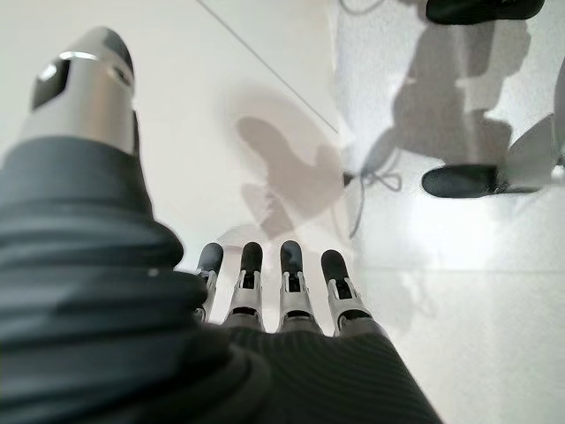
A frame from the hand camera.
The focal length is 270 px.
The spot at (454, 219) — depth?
54.3 cm.
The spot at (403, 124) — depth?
57.7 cm.
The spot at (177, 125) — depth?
16.3 cm.
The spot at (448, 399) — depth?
54.0 cm.
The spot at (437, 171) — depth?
54.7 cm.
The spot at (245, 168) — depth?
22.7 cm.
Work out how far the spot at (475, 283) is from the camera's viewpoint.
52.9 cm.
